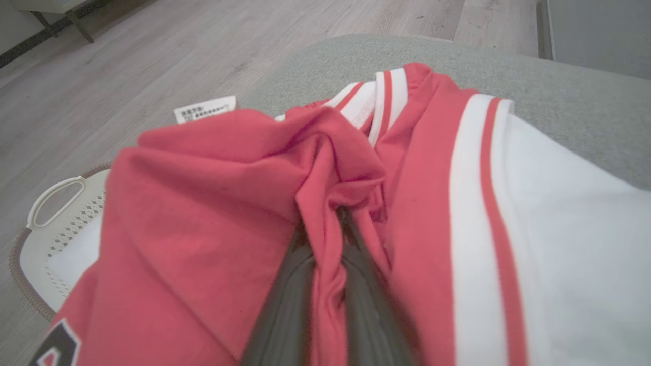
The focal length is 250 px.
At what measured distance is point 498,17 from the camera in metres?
0.965

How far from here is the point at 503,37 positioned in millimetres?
887

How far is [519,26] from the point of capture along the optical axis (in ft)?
3.026

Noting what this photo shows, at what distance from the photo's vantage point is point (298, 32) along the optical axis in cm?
99.6

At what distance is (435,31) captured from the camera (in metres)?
0.929

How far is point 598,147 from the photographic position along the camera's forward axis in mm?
142

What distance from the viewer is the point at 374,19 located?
99.7 centimetres
